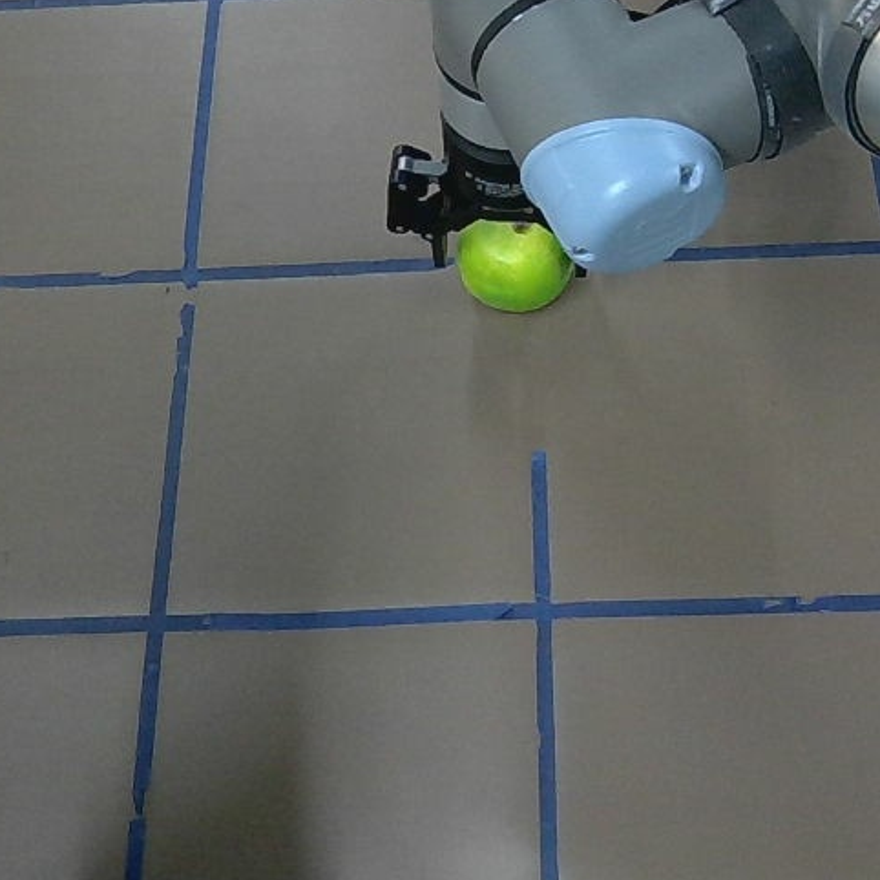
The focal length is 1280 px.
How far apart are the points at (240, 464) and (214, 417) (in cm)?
3.8
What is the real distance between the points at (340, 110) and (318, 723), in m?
0.43
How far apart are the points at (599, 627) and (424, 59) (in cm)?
43.3
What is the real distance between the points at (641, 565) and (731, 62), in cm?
38.0
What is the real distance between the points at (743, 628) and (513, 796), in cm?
16.9
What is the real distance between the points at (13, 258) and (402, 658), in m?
0.40
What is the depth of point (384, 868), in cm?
73.3
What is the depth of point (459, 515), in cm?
80.9
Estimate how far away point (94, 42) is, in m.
0.98
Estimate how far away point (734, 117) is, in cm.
53.0
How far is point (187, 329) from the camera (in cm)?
87.3
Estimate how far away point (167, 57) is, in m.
0.98
